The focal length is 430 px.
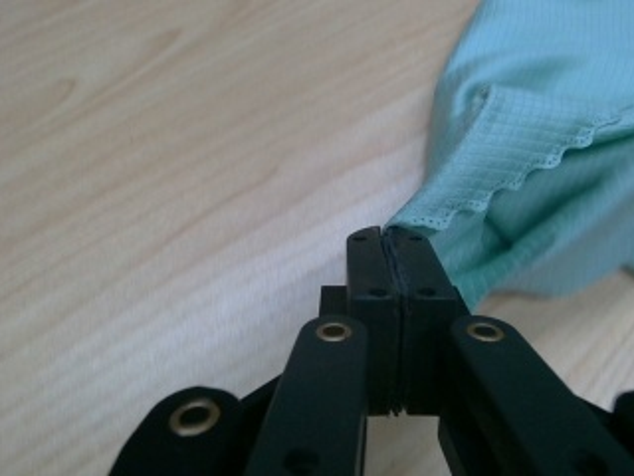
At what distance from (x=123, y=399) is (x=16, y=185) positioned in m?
0.097

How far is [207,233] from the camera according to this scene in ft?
0.493

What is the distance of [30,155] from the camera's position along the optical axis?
17.5cm

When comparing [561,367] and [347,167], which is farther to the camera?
[347,167]

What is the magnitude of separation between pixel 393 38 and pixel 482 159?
0.292 feet

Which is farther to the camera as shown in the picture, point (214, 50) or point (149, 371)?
point (214, 50)

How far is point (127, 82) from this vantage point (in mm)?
188

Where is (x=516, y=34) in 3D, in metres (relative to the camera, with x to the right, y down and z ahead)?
(0.081, -0.082, 0.169)

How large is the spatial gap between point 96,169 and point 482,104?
142mm

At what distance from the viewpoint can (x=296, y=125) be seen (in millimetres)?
167

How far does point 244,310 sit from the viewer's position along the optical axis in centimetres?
13.6

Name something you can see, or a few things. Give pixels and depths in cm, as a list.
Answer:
- cloth [605, 149]: 13.0 cm

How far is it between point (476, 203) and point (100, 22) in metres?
0.196

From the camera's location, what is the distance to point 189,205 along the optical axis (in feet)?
0.513

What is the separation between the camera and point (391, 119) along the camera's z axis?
0.164 metres

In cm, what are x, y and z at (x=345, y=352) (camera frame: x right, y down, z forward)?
(0.5, 1.8, 6.6)

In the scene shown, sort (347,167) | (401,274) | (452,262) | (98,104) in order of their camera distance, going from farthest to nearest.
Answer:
(98,104), (347,167), (452,262), (401,274)

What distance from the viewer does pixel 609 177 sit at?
0.425 feet
